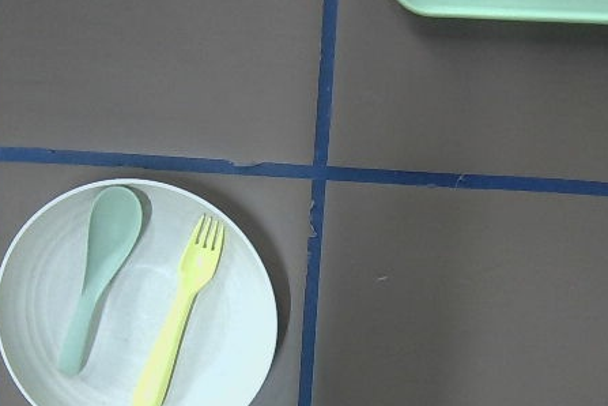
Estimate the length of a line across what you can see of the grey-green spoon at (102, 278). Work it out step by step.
Physical size ≈ 13.7 cm
Endpoints: (83, 365), (123, 187)
Size in the image = sqrt((123 - 83)^2 + (365 - 187)^2) = 182 px
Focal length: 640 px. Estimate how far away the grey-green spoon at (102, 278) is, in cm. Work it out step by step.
Depth = focal length * physical size / size in the image = 640 * 13.7 / 182 = 48.2 cm
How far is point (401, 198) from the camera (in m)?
0.45
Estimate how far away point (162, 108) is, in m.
0.44
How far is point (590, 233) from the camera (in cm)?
45.8
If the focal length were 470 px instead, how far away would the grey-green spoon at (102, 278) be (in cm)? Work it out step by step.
Depth = focal length * physical size / size in the image = 470 * 13.7 / 182 = 35.4 cm
